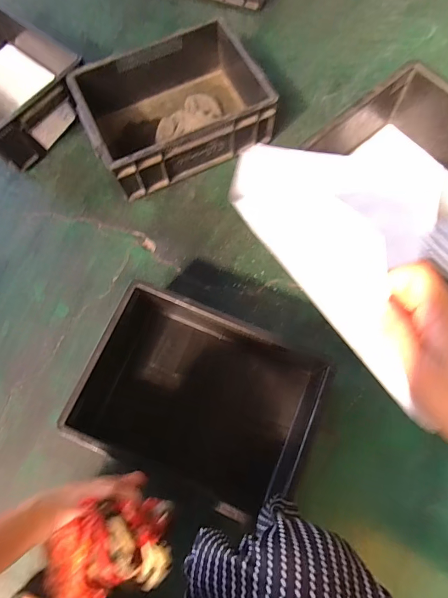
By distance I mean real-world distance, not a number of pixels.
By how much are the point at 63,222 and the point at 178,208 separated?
0.233 metres

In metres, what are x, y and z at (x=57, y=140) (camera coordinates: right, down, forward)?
(-0.357, -0.339, 0.781)

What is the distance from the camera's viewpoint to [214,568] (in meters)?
0.301

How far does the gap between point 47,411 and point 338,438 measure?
0.498 metres

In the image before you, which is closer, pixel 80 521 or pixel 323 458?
pixel 80 521

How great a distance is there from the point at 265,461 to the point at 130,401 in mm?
245

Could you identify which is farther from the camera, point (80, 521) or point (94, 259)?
point (94, 259)

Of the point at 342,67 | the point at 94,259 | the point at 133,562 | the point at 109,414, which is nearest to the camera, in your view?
the point at 133,562

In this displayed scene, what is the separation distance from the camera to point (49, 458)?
0.605m

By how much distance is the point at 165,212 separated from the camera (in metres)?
0.734

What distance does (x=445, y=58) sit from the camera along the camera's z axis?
0.827 metres

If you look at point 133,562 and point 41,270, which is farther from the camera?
point 41,270

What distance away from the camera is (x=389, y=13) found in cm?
89.2

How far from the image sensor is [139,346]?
25.47 inches

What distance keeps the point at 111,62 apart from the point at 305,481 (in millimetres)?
838

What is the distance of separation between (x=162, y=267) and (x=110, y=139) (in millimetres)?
322

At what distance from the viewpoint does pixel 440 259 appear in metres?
0.482

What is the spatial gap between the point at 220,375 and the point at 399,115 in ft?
1.780

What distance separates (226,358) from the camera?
655 millimetres

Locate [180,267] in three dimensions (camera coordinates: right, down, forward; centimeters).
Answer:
(-8.4, -6.0, 70.4)

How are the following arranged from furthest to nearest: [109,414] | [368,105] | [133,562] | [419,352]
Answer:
[109,414] > [368,105] > [133,562] > [419,352]

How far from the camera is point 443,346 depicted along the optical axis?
20.5 centimetres

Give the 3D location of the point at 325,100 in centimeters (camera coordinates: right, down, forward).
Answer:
(22.5, -43.8, 80.8)
